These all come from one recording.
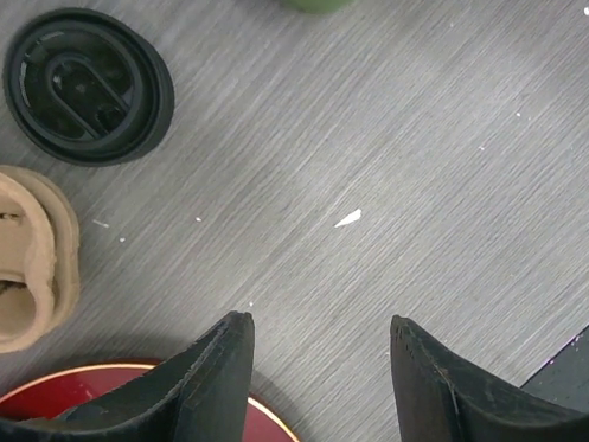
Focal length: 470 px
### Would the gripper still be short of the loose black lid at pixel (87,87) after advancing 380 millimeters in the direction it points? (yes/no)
No.

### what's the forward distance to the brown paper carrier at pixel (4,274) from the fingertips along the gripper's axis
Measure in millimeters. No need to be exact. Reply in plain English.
The approach-axis offset between the TCP and the brown paper carrier at pixel (4,274) is 104 millimeters.

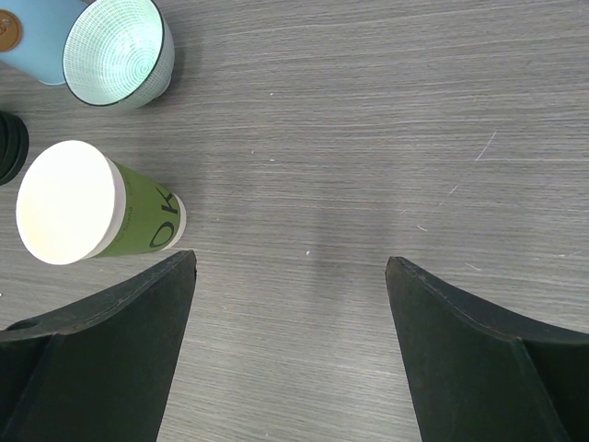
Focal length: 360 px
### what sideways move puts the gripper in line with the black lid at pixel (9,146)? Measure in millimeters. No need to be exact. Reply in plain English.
The lateral shift required before the jaws line up with the black lid at pixel (9,146) is 319 millimeters left.

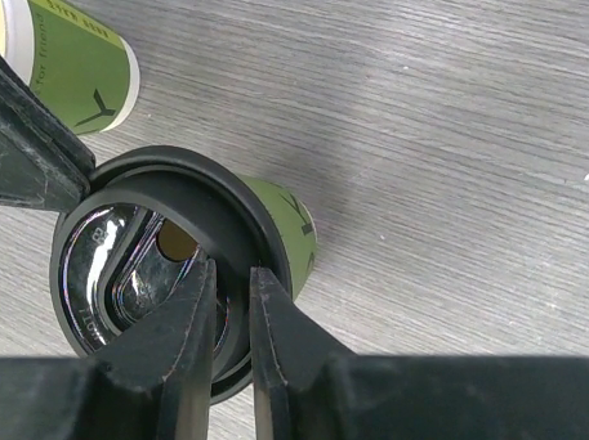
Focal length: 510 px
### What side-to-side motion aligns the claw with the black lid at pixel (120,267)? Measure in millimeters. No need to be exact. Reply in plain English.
Relative to the jaws, the side-to-side position of the black lid at pixel (120,267) is 35 millimeters left.

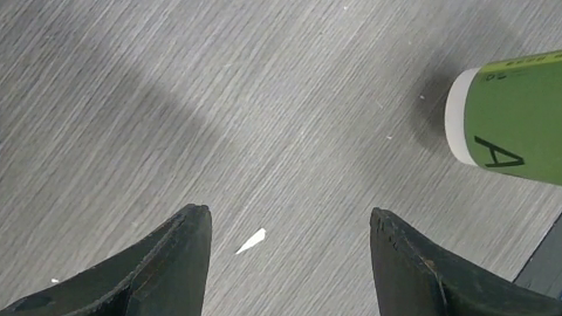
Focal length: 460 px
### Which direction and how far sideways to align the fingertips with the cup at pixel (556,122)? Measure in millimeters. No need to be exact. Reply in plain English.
Compared with the fingertips, the cup at pixel (556,122) sits off to the side by 125 millimeters right.

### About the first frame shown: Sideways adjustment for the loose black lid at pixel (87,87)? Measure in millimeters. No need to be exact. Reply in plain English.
Centering the tool tip on the loose black lid at pixel (87,87) calls for a sideways translation of 134 millimeters left.

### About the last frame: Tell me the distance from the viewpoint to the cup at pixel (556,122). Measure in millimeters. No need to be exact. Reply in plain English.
From the lens, the cup at pixel (556,122) is about 214 millimeters away.

